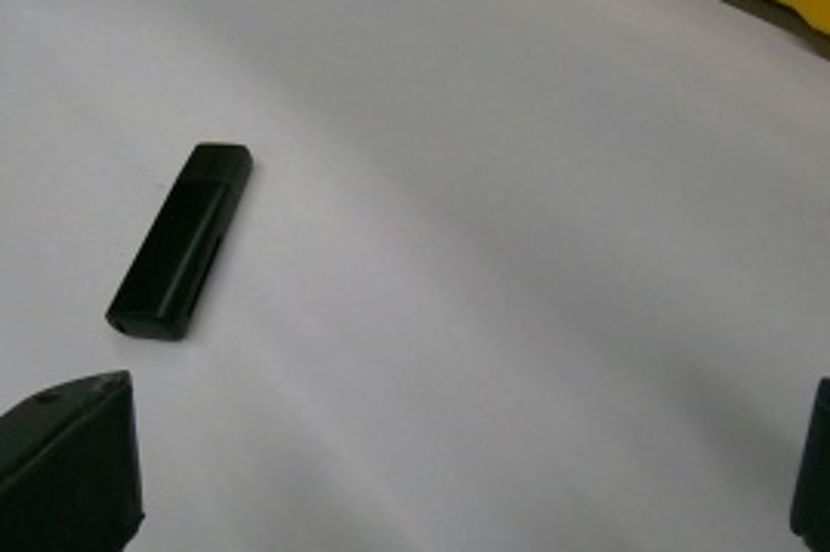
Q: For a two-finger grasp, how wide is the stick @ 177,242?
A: Something like 0.7 inches.
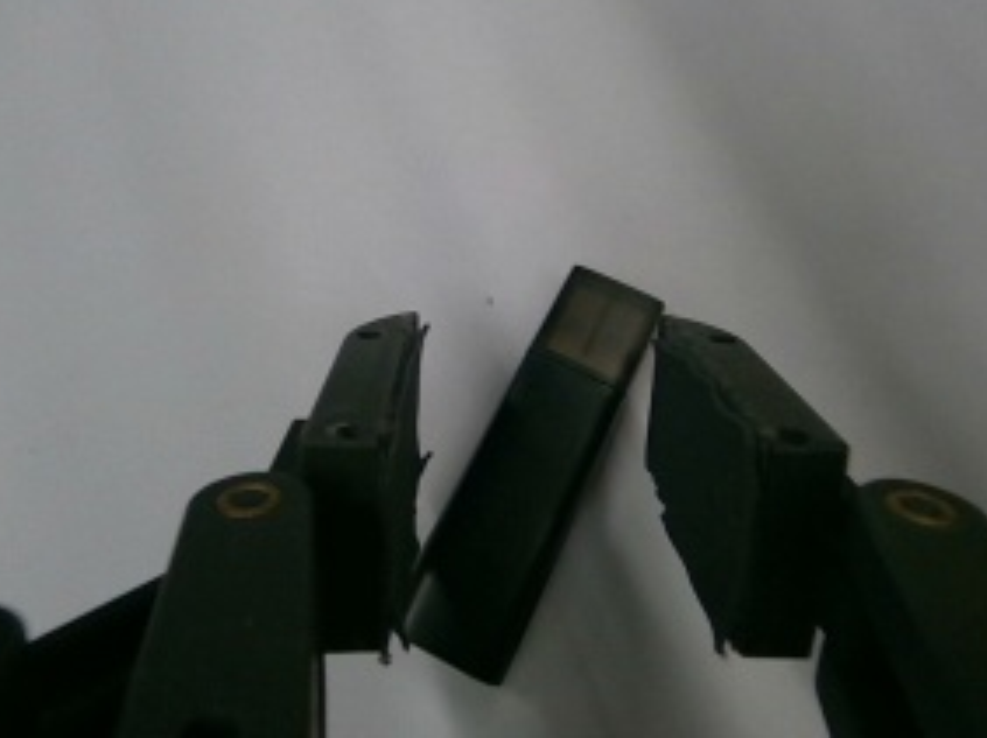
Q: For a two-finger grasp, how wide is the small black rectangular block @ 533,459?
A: Something like 0.6 inches.
